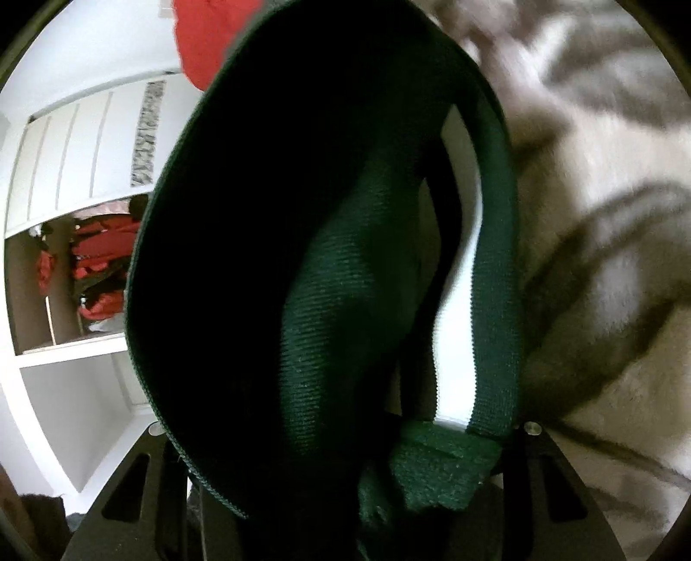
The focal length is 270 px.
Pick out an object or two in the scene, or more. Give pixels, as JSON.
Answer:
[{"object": "bed", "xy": [604, 215]}, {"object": "white wardrobe", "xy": [78, 151]}]

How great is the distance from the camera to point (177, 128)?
3.917 ft
